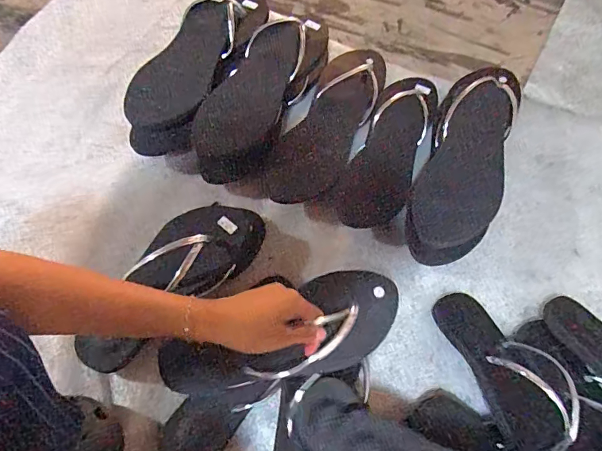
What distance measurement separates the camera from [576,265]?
0.611 meters

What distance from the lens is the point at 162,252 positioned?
50.3 cm

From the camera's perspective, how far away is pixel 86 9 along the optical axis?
759mm

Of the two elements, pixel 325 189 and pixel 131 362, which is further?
pixel 325 189

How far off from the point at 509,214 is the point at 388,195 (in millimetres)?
171

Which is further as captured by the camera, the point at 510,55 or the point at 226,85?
the point at 510,55

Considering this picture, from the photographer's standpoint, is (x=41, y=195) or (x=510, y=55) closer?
(x=41, y=195)

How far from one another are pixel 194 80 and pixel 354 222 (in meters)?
0.301

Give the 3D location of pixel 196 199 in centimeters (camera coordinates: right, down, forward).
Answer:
(-14.8, -3.7, 64.1)

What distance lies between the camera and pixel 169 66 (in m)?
0.624

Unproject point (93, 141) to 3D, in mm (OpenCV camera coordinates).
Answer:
(-303, -123, 656)

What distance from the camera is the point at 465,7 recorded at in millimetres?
848

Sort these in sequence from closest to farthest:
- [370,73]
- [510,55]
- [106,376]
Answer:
[106,376] → [370,73] → [510,55]

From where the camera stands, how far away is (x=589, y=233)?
0.634 meters

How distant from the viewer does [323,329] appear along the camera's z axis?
43.6cm

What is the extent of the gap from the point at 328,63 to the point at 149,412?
0.576 metres

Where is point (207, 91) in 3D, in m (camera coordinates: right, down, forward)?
(-0.133, -0.190, 0.636)

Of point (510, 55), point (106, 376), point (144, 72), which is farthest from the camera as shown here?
point (510, 55)

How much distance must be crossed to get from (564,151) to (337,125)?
0.352m

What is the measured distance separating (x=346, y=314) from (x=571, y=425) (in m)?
0.253

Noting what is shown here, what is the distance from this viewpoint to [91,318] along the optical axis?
34.4 cm

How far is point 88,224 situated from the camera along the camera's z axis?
2.047 feet

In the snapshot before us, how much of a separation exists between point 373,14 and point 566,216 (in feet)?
1.571
